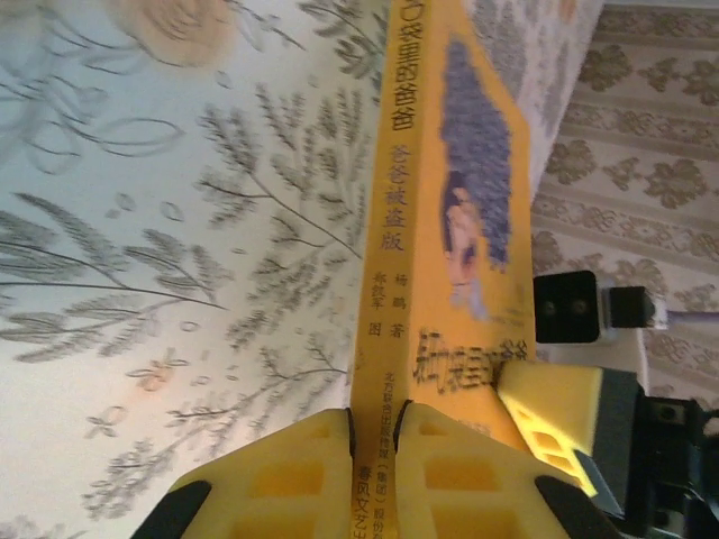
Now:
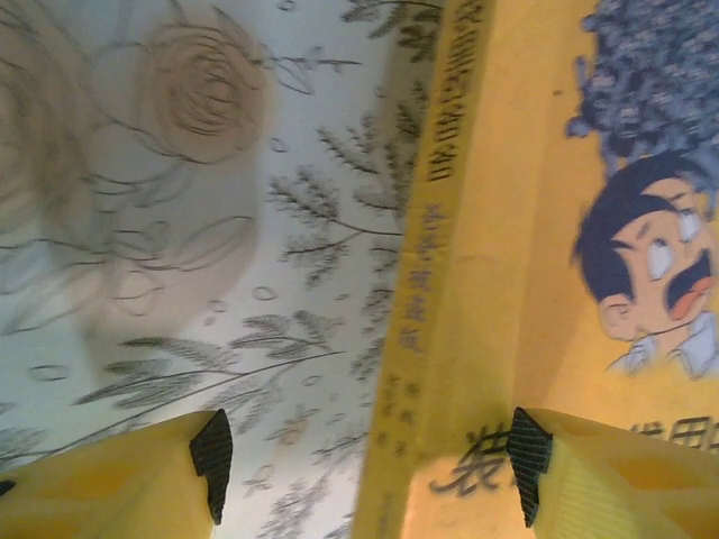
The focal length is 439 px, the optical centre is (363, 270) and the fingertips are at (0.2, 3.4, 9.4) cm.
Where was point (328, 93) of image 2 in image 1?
[273, 59]
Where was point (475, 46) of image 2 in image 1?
[419, 51]
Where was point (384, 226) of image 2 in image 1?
[289, 201]
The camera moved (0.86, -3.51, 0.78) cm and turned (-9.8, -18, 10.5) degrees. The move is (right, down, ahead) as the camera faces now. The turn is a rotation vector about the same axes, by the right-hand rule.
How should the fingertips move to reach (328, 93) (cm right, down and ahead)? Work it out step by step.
Match in image 1: (273, 59)
Lens distortion: small
With the camera's turn undone = (273, 59) rotated by (9.8, 18, -10.5) degrees = (363, -25)
Shift in y = -25 - 93 = -118 px
Pixels from centre = -25 - 270 = -295 px
Depth = (focal length * move down - pixels from centre * move ahead) / shift = (439 * (-3.51) - (-295) * 0.78) / (-118) = (-1540.89 - (-230.1)) / (-118) = -1310.79 / (-118) = 11.1 cm
Right of the camera = (x - centre x) * depth / focal length = (328 - 363) * 11.1 / 439 = -0.9 cm
Down from the camera = (y - centre y) * depth / focal length = (93 - 270) * 11.1 / 439 = -4.5 cm
Offset = (right, down, depth) - fingertips = (-0.9, -4.5, 11.1) - (0.2, 3.4, 9.4) = (-1.1, -7.9, 1.7) cm
Between the fingers? no
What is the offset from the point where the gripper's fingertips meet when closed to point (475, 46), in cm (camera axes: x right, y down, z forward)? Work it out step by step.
Match in image 1: (419, 51)
Lens distortion: small
With the camera's turn undone = (419, 51) rotated by (9.8, 18, -10.5) degrees = (526, -100)
Shift in y = -100 - 46 = -146 px
Pixels from centre = -100 - 270 = -370 px
Depth = (focal length * move down - pixels from centre * move ahead) / shift = (439 * (-3.51) - (-370) * 0.78) / (-146) = (-1540.89 - (-288.6)) / (-146) = -1252.29 / (-146) = 8.6 cm
Right of the camera = (x - centre x) * depth / focal length = (475 - 363) * 8.6 / 439 = 2.2 cm
Down from the camera = (y - centre y) * depth / focal length = (46 - 270) * 8.6 / 439 = -4.4 cm
Offset = (right, down, depth) - fingertips = (2.2, -4.4, 8.6) - (0.2, 3.4, 9.4) = (2.0, -7.8, -0.8) cm
Between the fingers? no
